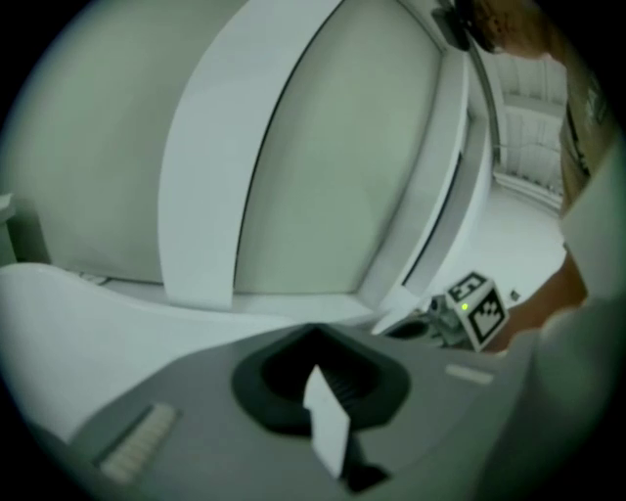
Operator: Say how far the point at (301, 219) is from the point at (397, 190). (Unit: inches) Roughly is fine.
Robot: 24 inches.
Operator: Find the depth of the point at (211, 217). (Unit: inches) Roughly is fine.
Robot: 12 inches.
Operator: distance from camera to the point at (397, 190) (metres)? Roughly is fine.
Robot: 0.75 metres.
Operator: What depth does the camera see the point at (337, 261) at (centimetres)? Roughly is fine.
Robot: 79 centimetres.
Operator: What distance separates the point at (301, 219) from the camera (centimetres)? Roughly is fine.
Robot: 58 centimetres.
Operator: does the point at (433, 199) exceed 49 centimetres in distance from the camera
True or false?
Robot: True.
